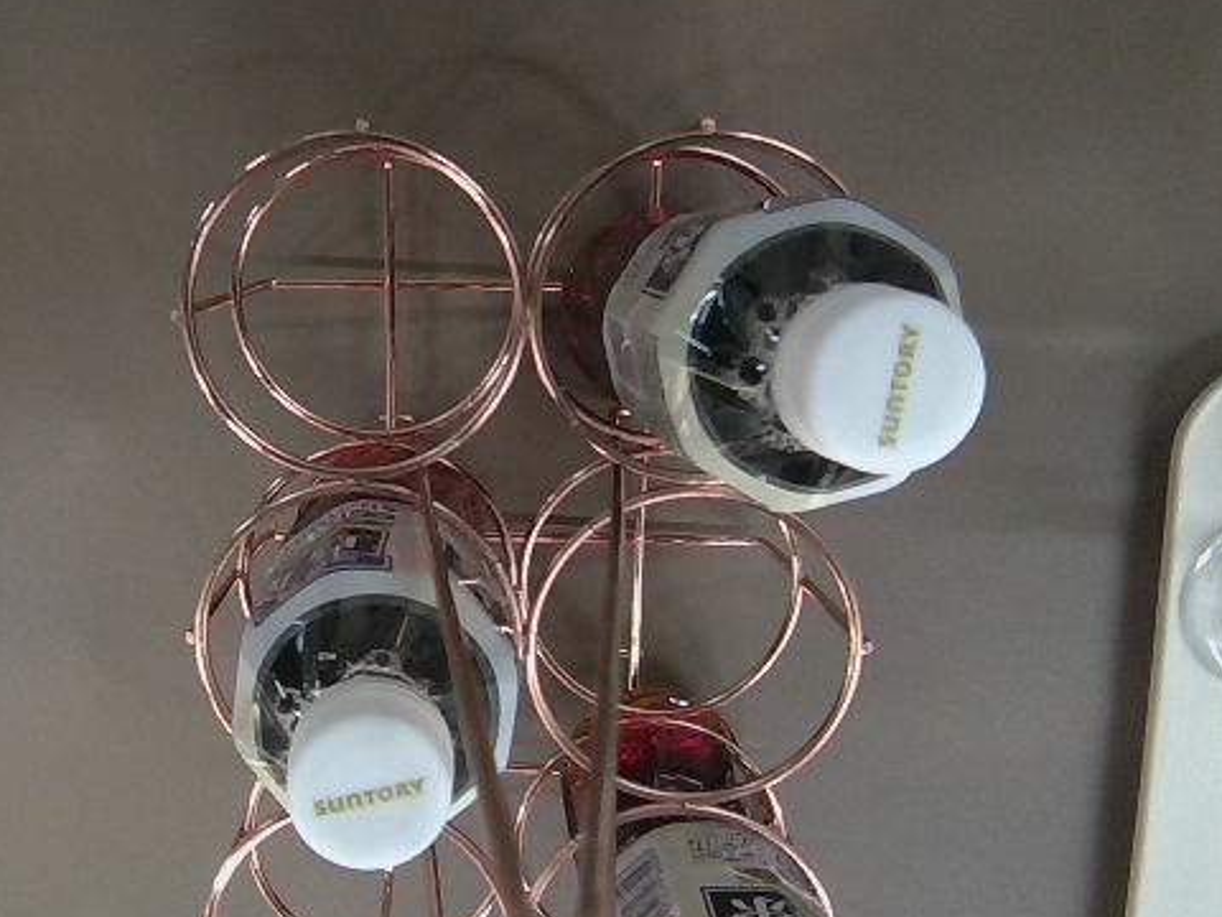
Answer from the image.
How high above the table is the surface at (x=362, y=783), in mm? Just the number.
221
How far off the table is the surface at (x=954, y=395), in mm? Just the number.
213
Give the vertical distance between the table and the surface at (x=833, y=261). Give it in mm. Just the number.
178
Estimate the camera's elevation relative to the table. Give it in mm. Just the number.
413
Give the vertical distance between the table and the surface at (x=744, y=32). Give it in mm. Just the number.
0
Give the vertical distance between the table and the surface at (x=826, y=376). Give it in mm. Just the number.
214
